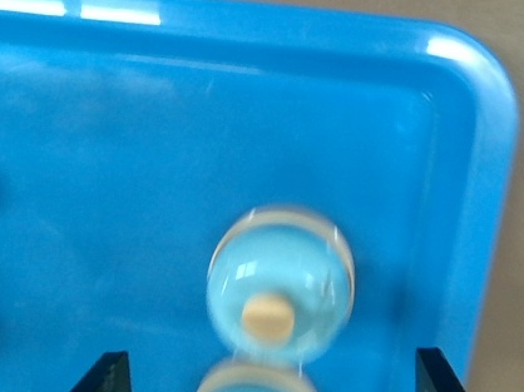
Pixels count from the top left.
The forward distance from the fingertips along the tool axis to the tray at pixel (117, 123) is 6.1 cm.
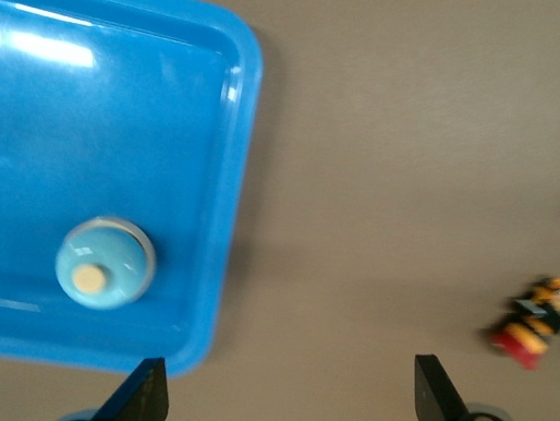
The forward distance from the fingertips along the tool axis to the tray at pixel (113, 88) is 14.6 cm.
